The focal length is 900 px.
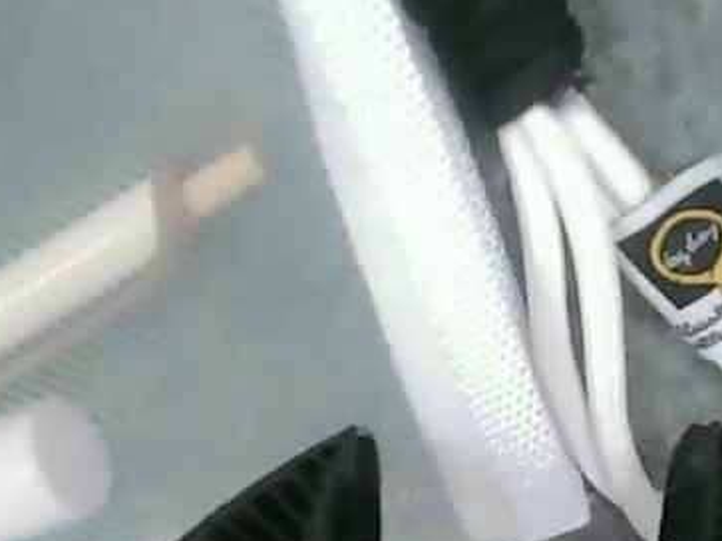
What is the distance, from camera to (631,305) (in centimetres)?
14.0

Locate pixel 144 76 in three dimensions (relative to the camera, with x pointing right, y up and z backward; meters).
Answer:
(-0.030, 0.027, -0.131)

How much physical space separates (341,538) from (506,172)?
0.190 feet

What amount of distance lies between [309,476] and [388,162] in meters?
0.046

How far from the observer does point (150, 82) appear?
0.132 meters

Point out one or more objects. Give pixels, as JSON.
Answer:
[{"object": "zipper band", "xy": [414, 247]}]

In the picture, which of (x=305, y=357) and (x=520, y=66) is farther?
(x=305, y=357)

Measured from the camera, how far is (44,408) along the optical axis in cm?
15.0

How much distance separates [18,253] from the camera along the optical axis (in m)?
0.142

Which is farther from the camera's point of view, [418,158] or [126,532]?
[126,532]

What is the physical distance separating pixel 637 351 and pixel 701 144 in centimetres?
3.4

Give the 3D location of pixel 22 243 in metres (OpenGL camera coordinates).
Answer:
(-0.050, 0.004, -0.141)

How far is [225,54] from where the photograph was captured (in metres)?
0.130

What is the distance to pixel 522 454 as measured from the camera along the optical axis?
0.476 feet

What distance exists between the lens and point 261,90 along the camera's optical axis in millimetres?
131

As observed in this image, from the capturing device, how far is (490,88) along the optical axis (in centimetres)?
12.4

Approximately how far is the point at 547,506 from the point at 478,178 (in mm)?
58
